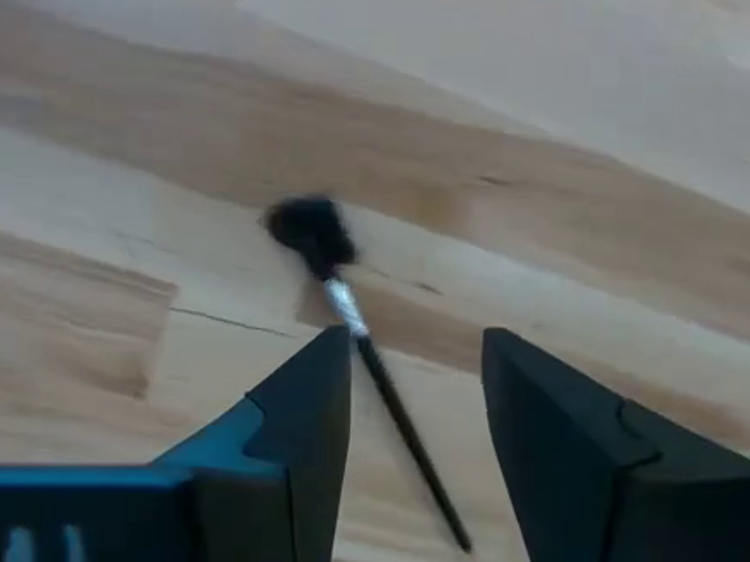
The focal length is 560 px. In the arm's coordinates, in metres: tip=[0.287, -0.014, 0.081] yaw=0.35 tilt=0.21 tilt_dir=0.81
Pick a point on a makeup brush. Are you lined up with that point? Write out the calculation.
Makeup brush: pixel (304, 221)
Going straight down, the gripper lands at: (361, 256)
Error right in the image ≈ -0.018 m
Error up in the image ≈ 0.012 m
Image right, in the arm's axes = (cos(yaw), sin(yaw)) = (cos(0.35), sin(0.35)) = (0.939, 0.343)
Image up, in the arm's axes = (-sin(yaw), cos(yaw)) = (-0.343, 0.939)
Move = error right × image right + error up × image up = -0.018 × (0.939, 0.343) + 0.012 × (-0.343, 0.939) = (-0.021, 0.005) m
Target = tip + move = (0.287, -0.014) + (-0.021, 0.005) = (0.266, -0.009) m
Length of the move = √((-0.021)² + 0.005²) = 0.022 m
Lined up (within 0.02 m)? 0.022 ≥ 0.02, so no
